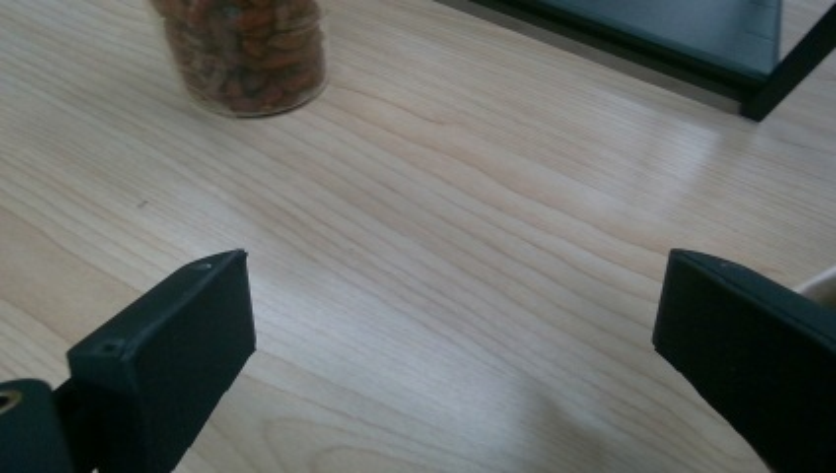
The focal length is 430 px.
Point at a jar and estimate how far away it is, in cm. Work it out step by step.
Pixel: (245, 44)
Edge pixels: (174, 58), (324, 58)
Size in pixels = 324 - 174 = 150 px
Physical size ≈ 5.5 cm
Depth = focal length · physical size / size in pixels = 430 · 5.5 / 150 = 15.8 cm
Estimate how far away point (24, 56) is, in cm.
18.0
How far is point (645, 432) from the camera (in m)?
0.118
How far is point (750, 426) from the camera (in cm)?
7.1
